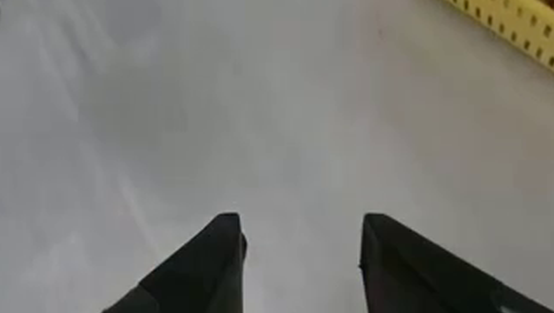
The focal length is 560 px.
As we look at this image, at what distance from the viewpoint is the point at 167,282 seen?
76 mm

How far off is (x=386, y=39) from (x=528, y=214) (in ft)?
0.370

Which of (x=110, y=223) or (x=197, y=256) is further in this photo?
(x=110, y=223)

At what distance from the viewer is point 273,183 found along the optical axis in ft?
0.935

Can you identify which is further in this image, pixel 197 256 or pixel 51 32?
pixel 51 32

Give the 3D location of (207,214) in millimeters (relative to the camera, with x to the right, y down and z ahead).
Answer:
(-36, 29, 286)

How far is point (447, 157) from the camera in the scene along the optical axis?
0.897 feet

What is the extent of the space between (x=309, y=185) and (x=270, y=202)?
0.071 feet

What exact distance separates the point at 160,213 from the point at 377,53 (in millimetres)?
141

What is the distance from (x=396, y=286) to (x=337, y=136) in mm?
202

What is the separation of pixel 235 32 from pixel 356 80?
0.077 meters

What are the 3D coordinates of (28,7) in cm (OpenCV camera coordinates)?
(-16.3, -9.7, 35.7)

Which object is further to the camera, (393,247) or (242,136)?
(242,136)

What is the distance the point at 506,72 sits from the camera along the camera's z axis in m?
0.282

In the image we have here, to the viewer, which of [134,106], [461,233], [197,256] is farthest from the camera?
[134,106]

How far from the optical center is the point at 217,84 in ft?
1.019

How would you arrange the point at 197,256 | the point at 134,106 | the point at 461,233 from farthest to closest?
the point at 134,106, the point at 461,233, the point at 197,256

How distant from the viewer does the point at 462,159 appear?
0.272m

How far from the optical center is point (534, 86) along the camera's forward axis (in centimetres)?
27.7

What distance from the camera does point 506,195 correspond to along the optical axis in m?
0.262

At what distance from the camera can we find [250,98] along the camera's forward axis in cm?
30.4

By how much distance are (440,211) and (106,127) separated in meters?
0.184

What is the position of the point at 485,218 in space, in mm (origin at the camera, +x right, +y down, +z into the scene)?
(94, 28, 261)
